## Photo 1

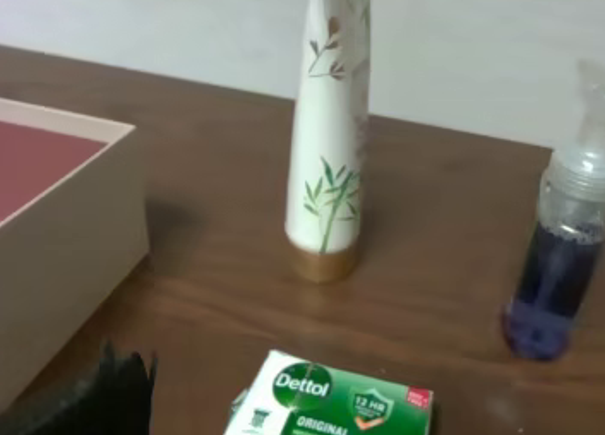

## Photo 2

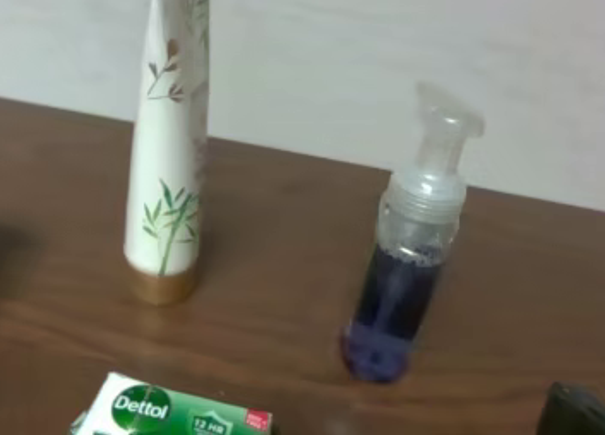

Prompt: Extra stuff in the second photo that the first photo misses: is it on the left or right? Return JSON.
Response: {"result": "right"}

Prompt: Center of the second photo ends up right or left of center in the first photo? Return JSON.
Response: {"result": "right"}

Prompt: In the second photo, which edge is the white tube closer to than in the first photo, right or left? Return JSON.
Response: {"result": "left"}

